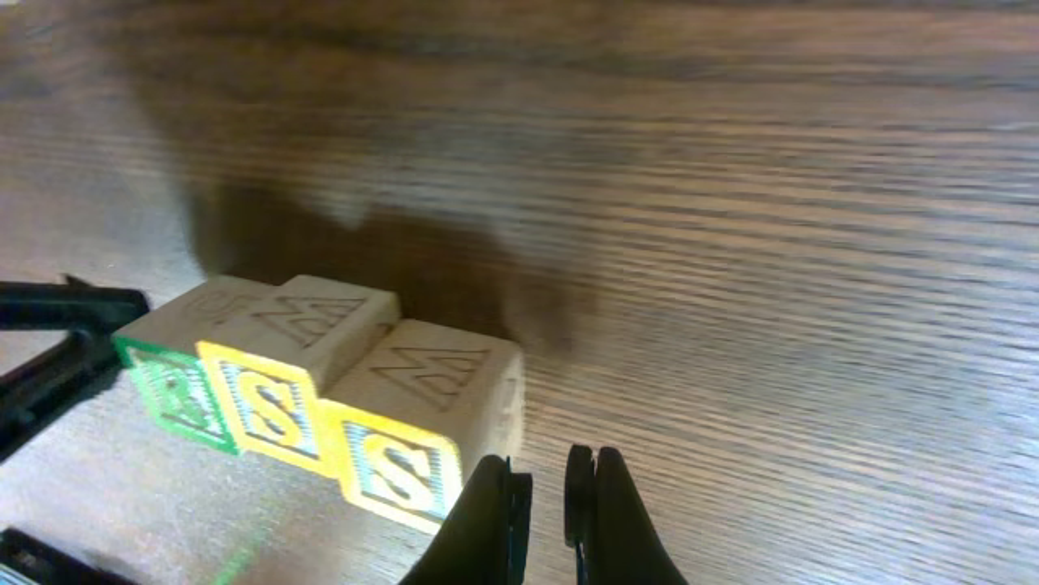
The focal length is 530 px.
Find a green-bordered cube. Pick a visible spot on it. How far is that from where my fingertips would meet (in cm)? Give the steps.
Where the fingertips would meet: at (513, 484), depth ≈ 9.5 cm
Green-bordered cube: at (156, 340), depth ≈ 11.9 cm
Forward = object depth - fingertip depth = 11.9 - 9.5 = 2.4 cm
Right of the fingertips ≈ -8.1 cm
Down from the fingertips ≈ -2.4 cm
Distance = √(forward² + right² + down²) = √(2.4² + (-8.1)² + (-2.4)²) = 8.8 cm
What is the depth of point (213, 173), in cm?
12.8
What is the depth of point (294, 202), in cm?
12.2
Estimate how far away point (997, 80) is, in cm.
6.5
